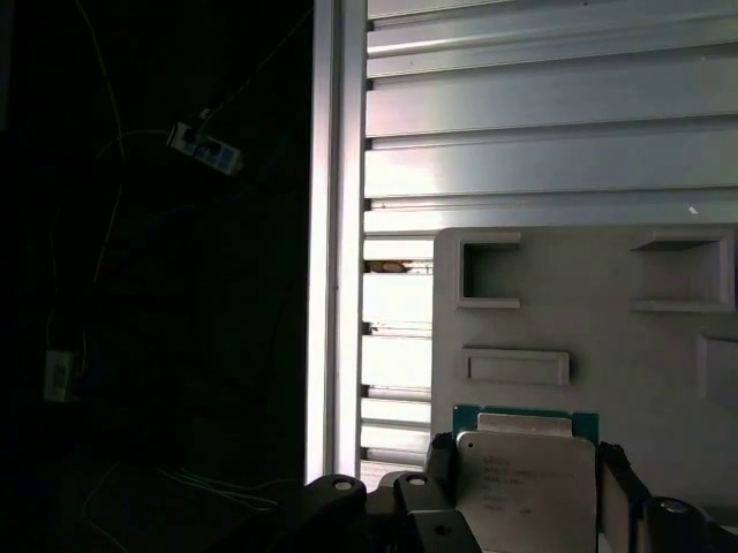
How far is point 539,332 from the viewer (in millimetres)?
259

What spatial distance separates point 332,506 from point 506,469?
0.215 ft

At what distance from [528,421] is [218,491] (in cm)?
123.1

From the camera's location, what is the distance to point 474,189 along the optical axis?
27.7 cm

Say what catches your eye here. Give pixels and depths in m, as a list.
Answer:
- cpu [525,490]: 0.143 m
- grey holder plate [577,310]: 0.254 m
- edge rail [338,229]: 0.301 m

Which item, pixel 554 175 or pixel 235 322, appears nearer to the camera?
pixel 554 175

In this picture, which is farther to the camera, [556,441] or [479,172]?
[479,172]

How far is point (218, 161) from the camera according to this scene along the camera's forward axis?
121.5 centimetres

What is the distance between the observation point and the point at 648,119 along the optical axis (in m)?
0.253

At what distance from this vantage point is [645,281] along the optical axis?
9.69 inches

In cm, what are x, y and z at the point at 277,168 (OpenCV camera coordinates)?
(-22.9, -29.9, 117.2)

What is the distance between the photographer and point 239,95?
47.55 inches

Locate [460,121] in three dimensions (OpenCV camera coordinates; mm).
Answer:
(58, -101, 281)

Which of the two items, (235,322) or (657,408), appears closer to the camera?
(657,408)

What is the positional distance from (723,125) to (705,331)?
112mm

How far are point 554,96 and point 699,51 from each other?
3.01 inches

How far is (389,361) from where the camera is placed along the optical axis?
288 mm

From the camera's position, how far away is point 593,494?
0.140 meters
